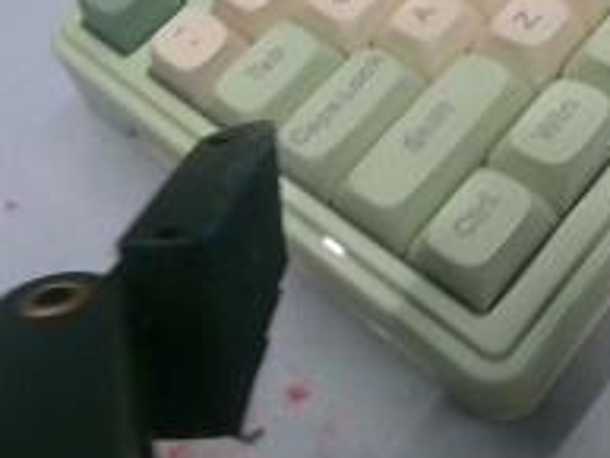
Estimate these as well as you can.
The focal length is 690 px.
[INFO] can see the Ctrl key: 1.
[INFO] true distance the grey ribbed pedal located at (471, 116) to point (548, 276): Not in the image.
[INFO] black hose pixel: No black hose visible.
